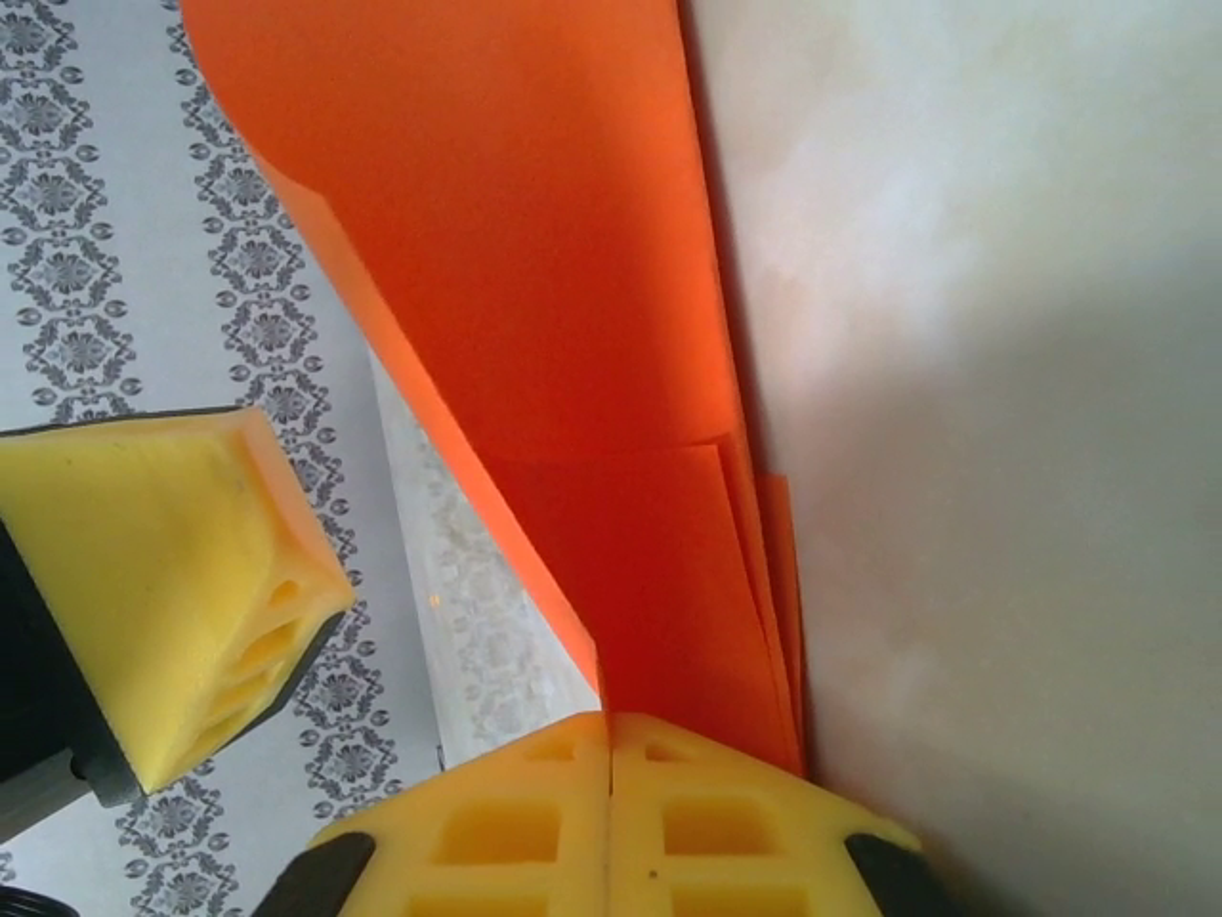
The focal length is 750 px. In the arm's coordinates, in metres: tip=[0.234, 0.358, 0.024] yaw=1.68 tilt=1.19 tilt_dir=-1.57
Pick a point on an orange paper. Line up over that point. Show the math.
Orange paper: at (485, 170)
Going straight down, the gripper lands at: (735, 716)
Error right in the image ≈ -0.021 m
Error up in the image ≈ 0.068 m
Image right, in the arm's axes = (cos(yaw), sin(yaw)) = (cos(1.68), sin(1.68)) = (-0.109, 0.994)
Image up, in the arm's axes = (-sin(yaw), cos(yaw)) = (-0.994, -0.109)
Move = error right × image right + error up × image up = -0.021 × (-0.109, 0.994) + 0.068 × (-0.994, -0.109) = (-0.065, -0.028) m
New position = tip + move = (0.234, 0.358) + (-0.065, -0.028) = (0.169, 0.330) m
Distance to move = √((-0.065)² + (-0.028)²) = 0.071 m
Lined up to begin with (within 0.02 m)? 0.071 ≥ 0.02, so no
